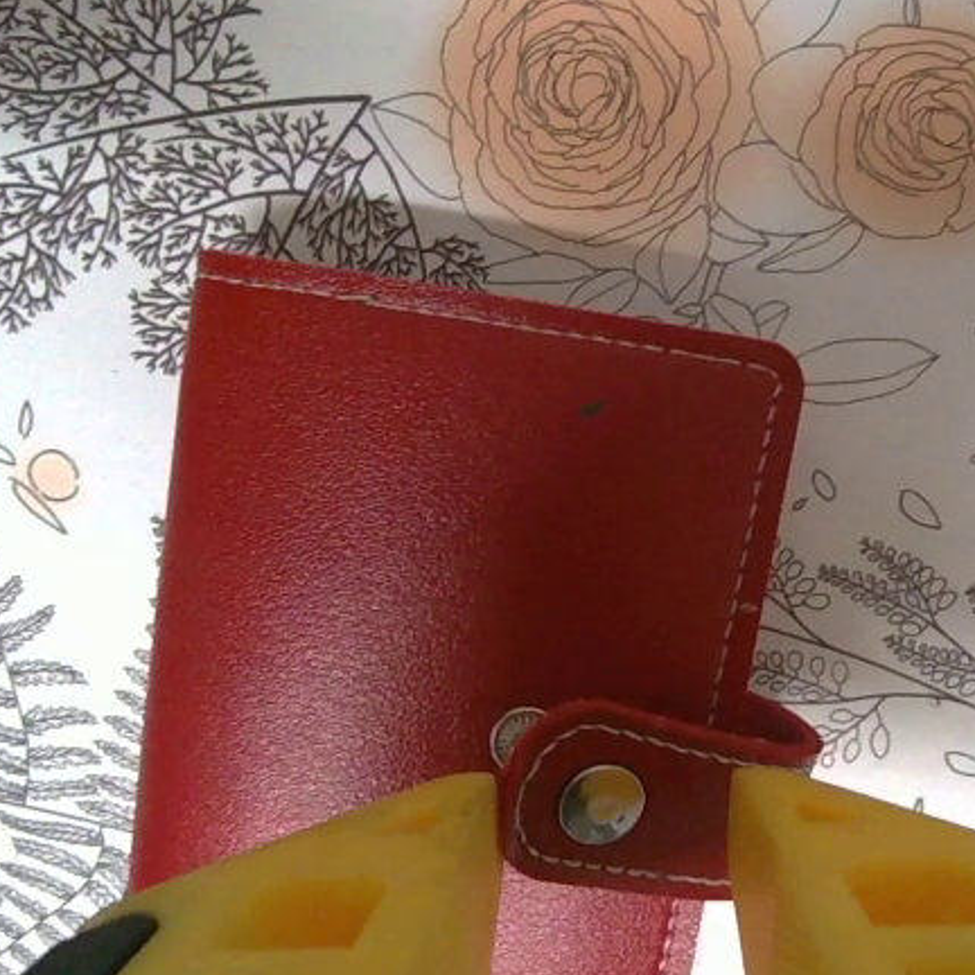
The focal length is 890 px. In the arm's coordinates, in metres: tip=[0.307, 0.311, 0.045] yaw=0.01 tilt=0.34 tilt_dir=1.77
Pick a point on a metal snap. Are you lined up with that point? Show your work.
Metal snap: pixel (601, 809)
Spot straight below the gripper: (615, 811)
Error right in the image: about -0.001 m
Error up in the image: about 0.002 m
Image right, in the arm's axes = (cos(yaw), sin(yaw)) = (cos(0.01), sin(0.01)) = (1.000, 0.010)
Image up, in the arm's axes = (-sin(yaw), cos(yaw)) = (-0.010, 1.000)
Move = error right * image right + error up * image up = -0.001 * (1.000, 0.010) + 0.002 * (-0.010, 1.000) = (-0.001, 0.002) m
Target = tip + move = (0.307, 0.311) + (-0.001, 0.002) = (0.306, 0.313) m
Distance to move = sqrt((-0.001)^2 + 0.002^2) = 0.002 m
Lined up (within 0.02 m)? 0.002 < 0.02, so yes
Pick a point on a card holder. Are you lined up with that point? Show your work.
Card holder: pixel (470, 520)
Spot straight below the gripper: (615, 811)
Error right in the image: about -0.017 m
Error up in the image: about 0.030 m
Image right, in the arm's axes = (cos(yaw), sin(yaw)) = (cos(0.01), sin(0.01)) = (1.000, 0.010)
Image up, in the arm's axes = (-sin(yaw), cos(yaw)) = (-0.010, 1.000)
Move = error right * image right + error up * image up = -0.017 * (1.000, 0.010) + 0.030 * (-0.010, 1.000) = (-0.017, 0.030) m
Target = tip + move = (0.307, 0.311) + (-0.017, 0.030) = (0.290, 0.341) m
Distance to move = sqrt((-0.017)^2 + 0.030^2) = 0.034 m
Lined up (within 0.02 m)? 0.034 >= 0.02, so no
